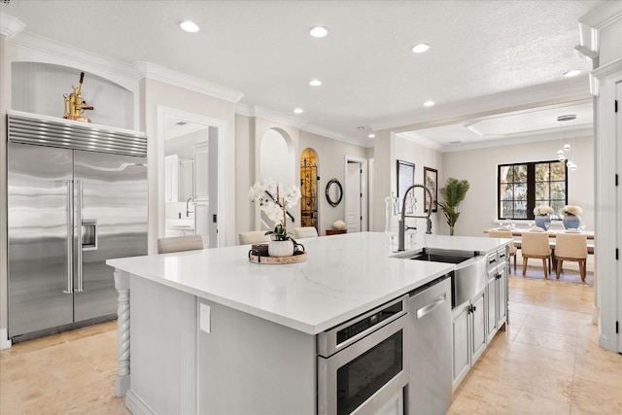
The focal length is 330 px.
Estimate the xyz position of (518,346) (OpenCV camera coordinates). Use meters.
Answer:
(1.80, 1.20, 2.87)

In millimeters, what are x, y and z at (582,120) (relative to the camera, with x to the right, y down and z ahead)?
(5083, -1637, 6207)

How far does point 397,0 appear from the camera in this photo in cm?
251

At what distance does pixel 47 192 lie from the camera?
304cm

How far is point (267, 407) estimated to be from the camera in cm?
116

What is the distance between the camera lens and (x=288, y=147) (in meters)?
6.08

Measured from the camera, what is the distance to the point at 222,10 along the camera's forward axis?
2641 millimetres

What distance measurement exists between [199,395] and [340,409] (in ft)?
2.30

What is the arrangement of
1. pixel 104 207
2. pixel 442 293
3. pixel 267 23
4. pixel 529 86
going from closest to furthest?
pixel 442 293 → pixel 267 23 → pixel 104 207 → pixel 529 86

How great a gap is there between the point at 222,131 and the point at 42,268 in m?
2.51

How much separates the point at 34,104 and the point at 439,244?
4193mm

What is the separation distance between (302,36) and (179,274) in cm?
242

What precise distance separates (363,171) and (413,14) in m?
5.48

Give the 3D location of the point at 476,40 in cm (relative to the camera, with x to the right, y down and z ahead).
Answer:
(156, -157, 312)

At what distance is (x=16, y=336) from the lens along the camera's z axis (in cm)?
292

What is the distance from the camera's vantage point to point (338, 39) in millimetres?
3092

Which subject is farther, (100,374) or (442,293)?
(100,374)

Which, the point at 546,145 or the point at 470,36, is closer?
the point at 470,36

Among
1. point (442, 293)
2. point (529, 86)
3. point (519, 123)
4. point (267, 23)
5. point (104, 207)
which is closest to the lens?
point (442, 293)

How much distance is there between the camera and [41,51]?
3191 mm

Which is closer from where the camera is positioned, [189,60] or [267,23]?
[267,23]

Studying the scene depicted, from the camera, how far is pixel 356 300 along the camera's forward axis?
3.95 ft

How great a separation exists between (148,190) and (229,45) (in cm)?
180
